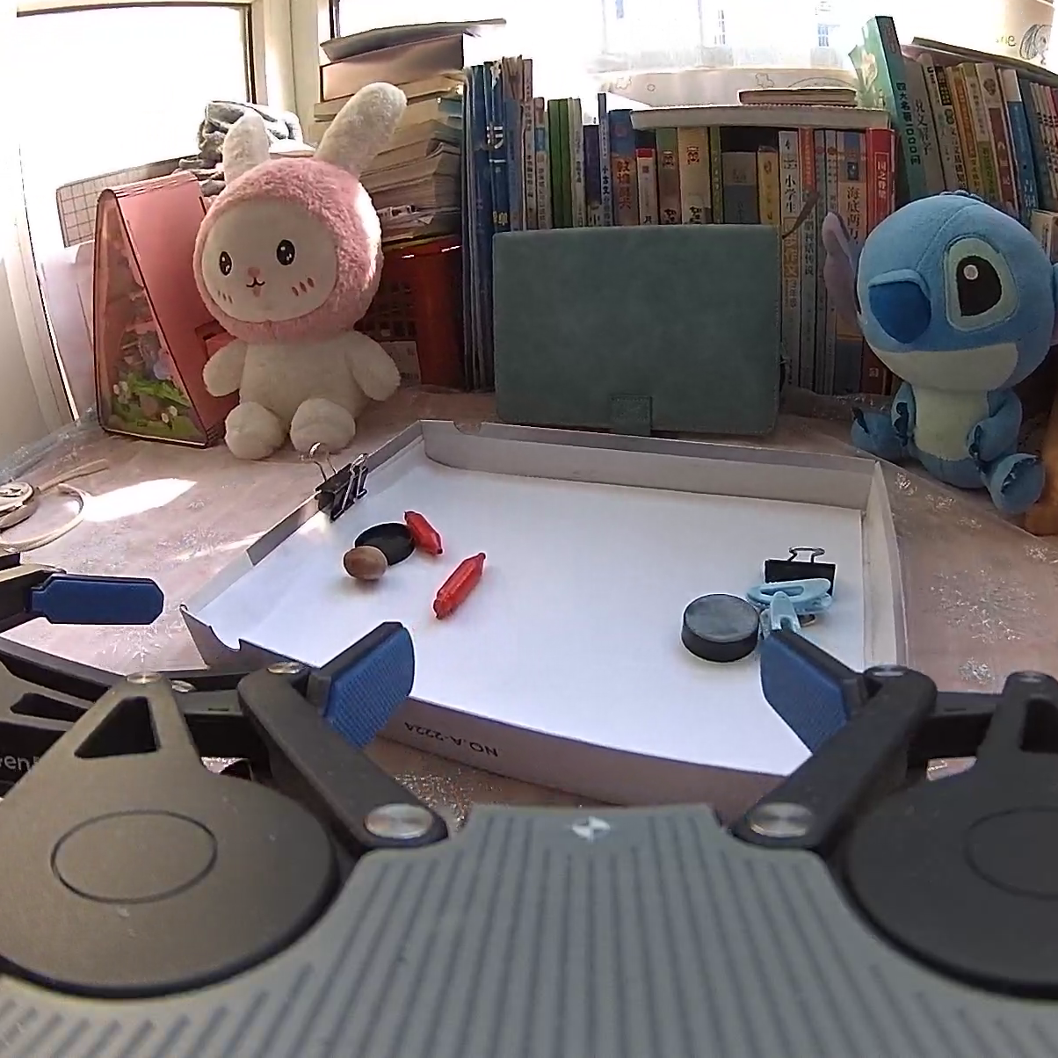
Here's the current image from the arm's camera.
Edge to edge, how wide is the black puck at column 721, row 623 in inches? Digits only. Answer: 1.3
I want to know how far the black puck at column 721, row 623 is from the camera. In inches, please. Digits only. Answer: 10.7
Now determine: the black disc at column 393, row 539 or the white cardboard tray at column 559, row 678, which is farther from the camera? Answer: black disc
